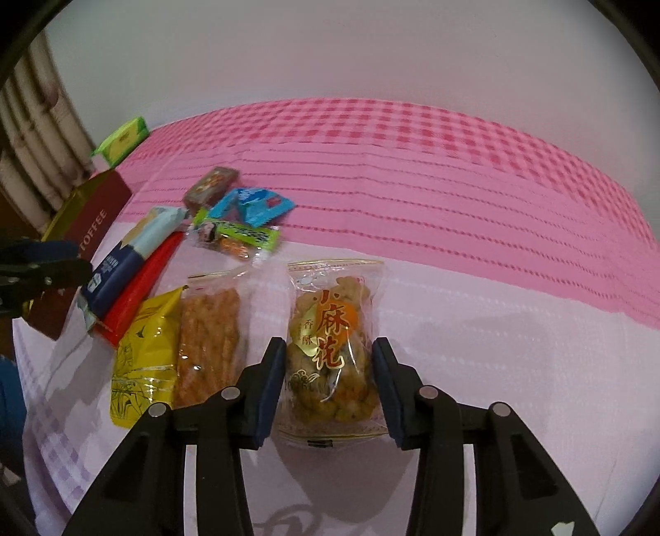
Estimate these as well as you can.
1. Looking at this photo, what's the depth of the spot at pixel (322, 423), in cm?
9.7 cm
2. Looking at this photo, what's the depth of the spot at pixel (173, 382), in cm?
11.5 cm
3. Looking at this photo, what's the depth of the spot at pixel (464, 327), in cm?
12.6 cm
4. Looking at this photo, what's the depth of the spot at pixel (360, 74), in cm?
26.8 cm
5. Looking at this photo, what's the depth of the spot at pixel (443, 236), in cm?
15.9 cm
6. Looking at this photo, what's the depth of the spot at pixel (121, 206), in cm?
24.7 cm
